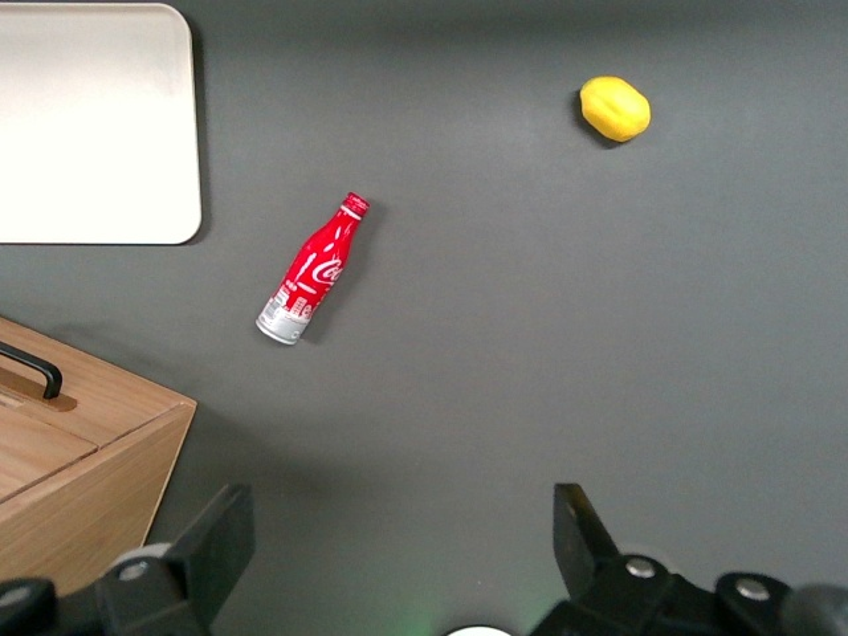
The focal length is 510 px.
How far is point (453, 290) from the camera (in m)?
0.62
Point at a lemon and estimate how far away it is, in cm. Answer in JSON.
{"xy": [616, 109], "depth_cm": 54.3}
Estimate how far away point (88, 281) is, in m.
0.62
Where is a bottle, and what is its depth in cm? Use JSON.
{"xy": [316, 268], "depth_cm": 56.1}
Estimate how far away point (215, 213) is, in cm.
61.3
